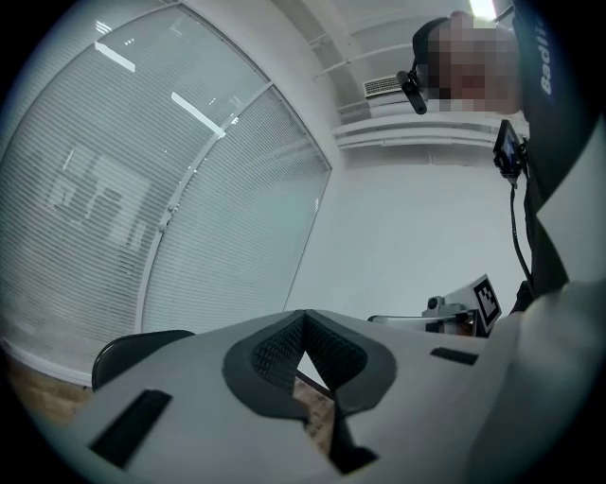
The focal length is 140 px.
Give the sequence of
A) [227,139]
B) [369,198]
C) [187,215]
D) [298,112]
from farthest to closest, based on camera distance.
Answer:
1. [369,198]
2. [298,112]
3. [227,139]
4. [187,215]

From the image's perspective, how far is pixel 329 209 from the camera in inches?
66.30

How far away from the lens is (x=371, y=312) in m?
1.080

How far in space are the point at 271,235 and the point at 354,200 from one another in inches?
42.35

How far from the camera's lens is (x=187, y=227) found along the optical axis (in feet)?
2.067

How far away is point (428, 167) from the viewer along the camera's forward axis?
1.297m

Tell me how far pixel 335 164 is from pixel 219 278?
1784mm

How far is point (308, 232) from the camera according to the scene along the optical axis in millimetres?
1466

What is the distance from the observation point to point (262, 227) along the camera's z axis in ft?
3.361

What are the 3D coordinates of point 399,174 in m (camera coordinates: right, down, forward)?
(1.135, -0.821, 1.452)

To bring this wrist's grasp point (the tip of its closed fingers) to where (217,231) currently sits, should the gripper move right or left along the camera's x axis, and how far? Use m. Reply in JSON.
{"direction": "left", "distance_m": 0.523}

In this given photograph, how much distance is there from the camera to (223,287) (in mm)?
830

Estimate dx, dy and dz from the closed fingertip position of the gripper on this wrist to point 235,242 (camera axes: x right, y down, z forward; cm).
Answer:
(-45.4, -5.2, 75.6)

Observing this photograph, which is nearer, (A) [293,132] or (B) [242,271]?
(B) [242,271]

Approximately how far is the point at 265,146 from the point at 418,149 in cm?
197.1

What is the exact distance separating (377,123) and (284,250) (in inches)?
69.70

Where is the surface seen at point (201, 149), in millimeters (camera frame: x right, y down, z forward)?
(-574, -514, 609)

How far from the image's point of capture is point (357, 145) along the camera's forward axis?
5.290 ft

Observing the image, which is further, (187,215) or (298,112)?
(298,112)

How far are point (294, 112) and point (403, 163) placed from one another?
4.689 ft

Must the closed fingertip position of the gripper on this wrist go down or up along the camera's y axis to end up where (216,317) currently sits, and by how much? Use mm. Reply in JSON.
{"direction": "down", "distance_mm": 441}

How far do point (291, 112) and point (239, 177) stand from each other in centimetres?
86.2

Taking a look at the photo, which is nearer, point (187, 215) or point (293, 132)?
point (187, 215)

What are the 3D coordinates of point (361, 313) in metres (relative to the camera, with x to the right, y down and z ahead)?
(0.485, 0.615, 1.113)

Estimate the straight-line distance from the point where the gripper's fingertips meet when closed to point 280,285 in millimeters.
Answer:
1208

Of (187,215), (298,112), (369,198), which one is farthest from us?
(369,198)

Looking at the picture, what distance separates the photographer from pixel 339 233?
4.931ft
